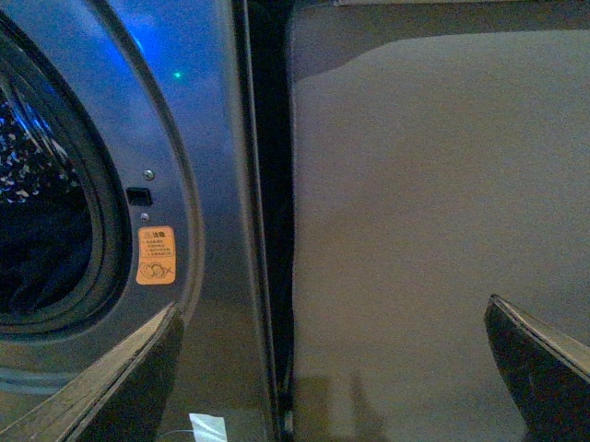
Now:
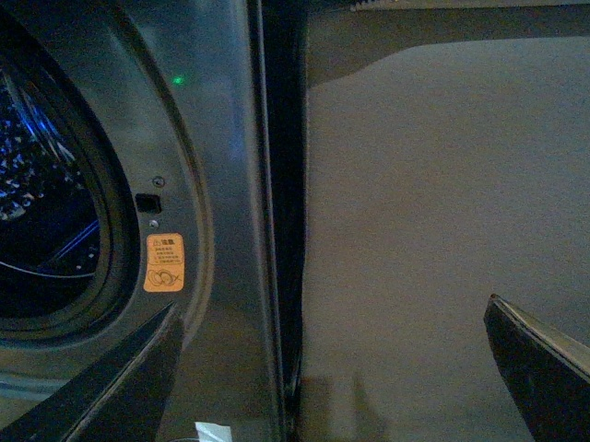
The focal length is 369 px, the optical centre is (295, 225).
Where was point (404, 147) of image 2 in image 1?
[390, 141]
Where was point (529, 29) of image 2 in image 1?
[511, 24]
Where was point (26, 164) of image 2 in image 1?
[20, 161]
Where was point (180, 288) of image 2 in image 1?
[171, 281]
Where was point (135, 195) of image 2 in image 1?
[126, 189]
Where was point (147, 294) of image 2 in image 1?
[140, 286]
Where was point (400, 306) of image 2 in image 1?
[389, 298]
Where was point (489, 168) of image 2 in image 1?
[474, 161]
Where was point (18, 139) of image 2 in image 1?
[13, 137]
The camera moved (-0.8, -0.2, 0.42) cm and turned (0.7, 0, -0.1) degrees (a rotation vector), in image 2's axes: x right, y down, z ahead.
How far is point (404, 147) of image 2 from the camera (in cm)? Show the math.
In image 1: (390, 141)
Lens distortion: small
With the camera's turn undone = (390, 141) rotated by (-0.7, 0, 0.1) degrees = (390, 146)
Disparity in x = 390 − 404 = -14 px
Pixels from centre = 390 − 295 = 95 px
Depth = (focal length × move right − pixels from centre × move ahead) / disparity = (369 × (-0.8) − 95 × 0.42) / (-14) = (-295.2 − 39.9) / (-14) = -335.1 / (-14) = 23.9 cm
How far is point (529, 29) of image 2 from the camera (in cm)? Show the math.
In image 1: (511, 24)
Lens distortion: small
With the camera's turn undone = (511, 24) rotated by (-0.7, 0, 0.1) degrees = (510, 30)
Disparity in x = 510 − 529 = -19 px
Pixels from centre = 510 − 295 = 215 px
Depth = (focal length × move right − pixels from centre × move ahead) / disparity = (369 × (-0.8) − 215 × 0.42) / (-19) = (-295.2 − 90.3) / (-19) = -385.5 / (-19) = 20.3 cm
